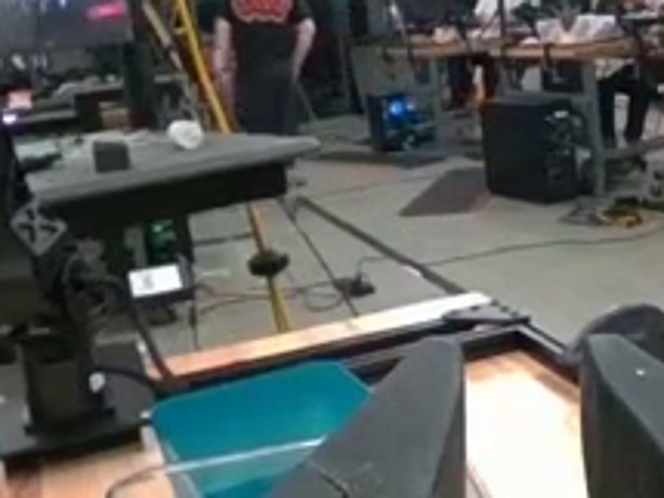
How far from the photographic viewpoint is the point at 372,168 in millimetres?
5513

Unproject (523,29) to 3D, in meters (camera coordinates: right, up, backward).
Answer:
(0.944, 1.074, -4.807)

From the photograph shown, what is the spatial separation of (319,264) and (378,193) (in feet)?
4.351

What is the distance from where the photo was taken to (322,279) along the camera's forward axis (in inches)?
145.92

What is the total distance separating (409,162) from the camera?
5543mm

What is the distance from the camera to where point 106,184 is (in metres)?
1.140

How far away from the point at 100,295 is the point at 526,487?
34.4 centimetres

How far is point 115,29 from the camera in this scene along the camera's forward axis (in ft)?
3.499

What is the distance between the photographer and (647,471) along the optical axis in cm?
8.3

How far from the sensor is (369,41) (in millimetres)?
5403

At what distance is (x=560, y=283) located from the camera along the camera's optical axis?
133.56 inches

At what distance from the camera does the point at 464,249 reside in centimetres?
397.6

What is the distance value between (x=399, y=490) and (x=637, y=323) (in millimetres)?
718

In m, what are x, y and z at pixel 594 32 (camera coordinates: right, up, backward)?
(1.163, 0.955, -4.301)

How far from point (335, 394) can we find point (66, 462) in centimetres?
22.2

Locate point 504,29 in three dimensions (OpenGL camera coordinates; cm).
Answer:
(86.6, 109.0, -488.5)
